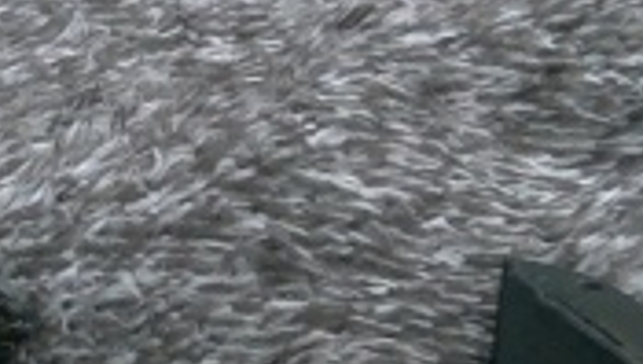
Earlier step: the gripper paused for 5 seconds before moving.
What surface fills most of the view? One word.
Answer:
Rug
Does the spot at [281, 148] lie beyond 70 mm of the camera?
Answer:
Yes
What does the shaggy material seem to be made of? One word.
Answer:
Fibers
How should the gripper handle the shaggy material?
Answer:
Move slowly and avoid snagging the long strands.
What depth does the camera see pixel [321, 259] at? [mm]
Answer:
100 mm
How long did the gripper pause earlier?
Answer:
5 seconds
Can you tell me whether pixel [67, 362] or pixel [431, 115] is closer to the camera?
Answer:
Pixel [67, 362]
